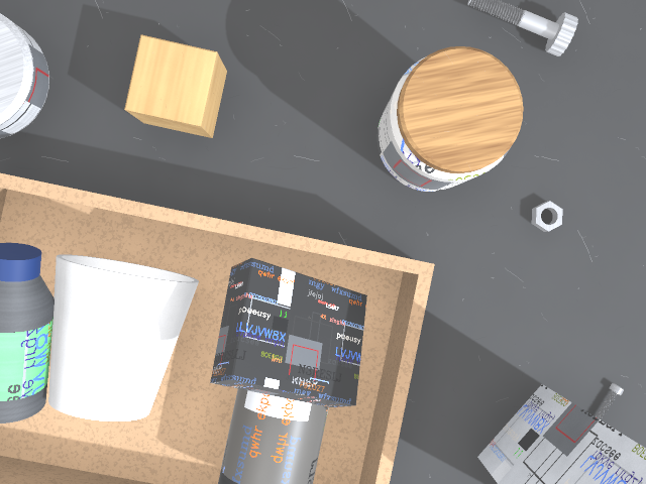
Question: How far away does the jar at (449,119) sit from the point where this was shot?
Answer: about 14.5 inches

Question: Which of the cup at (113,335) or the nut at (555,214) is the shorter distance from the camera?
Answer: the cup

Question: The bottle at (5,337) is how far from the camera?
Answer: about 15.0 inches

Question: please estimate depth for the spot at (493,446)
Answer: about 18.5 inches

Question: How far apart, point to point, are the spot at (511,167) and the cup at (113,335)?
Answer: about 11.6 inches

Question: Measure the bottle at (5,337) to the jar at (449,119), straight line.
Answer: about 10.9 inches

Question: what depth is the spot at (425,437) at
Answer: about 18.8 inches

